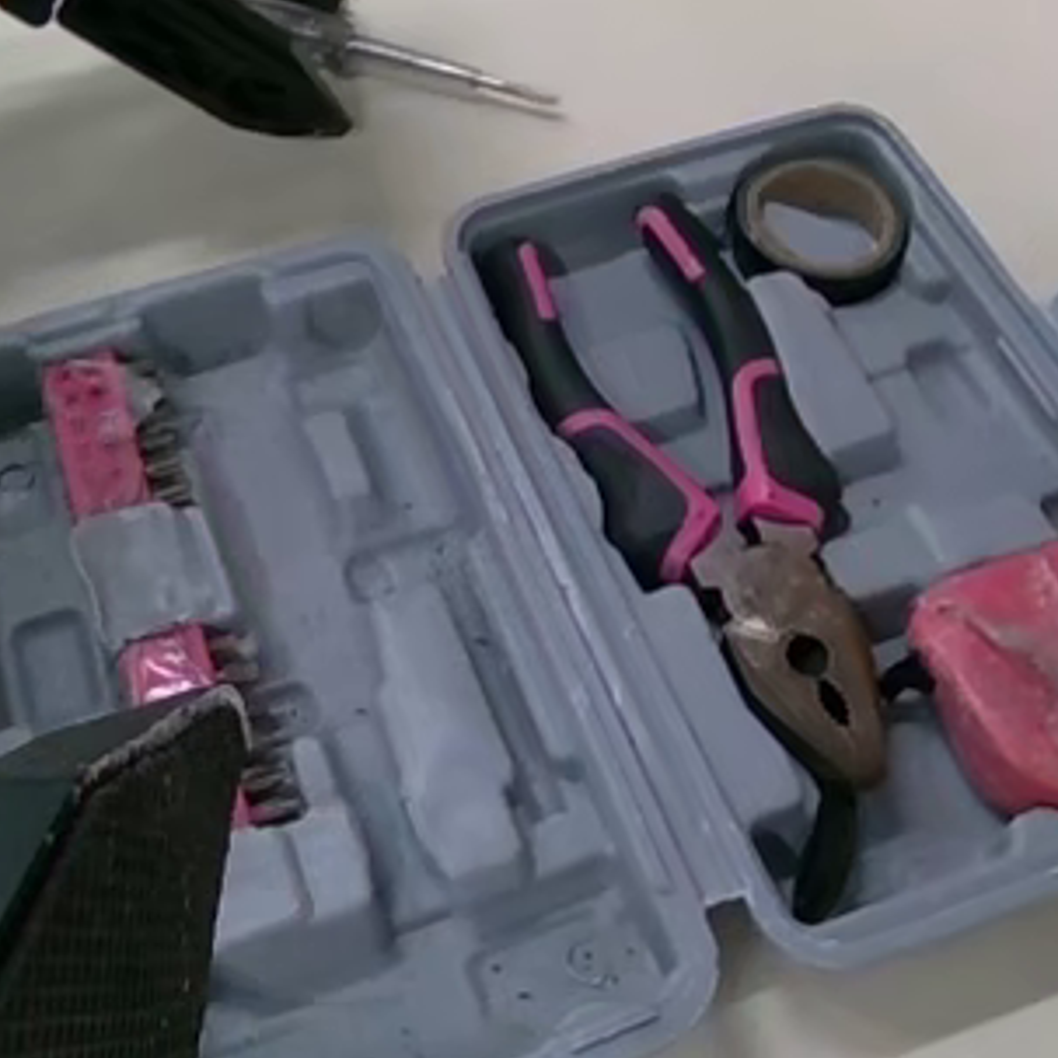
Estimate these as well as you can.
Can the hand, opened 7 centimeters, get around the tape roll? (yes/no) yes
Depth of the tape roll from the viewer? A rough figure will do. 35 centimeters
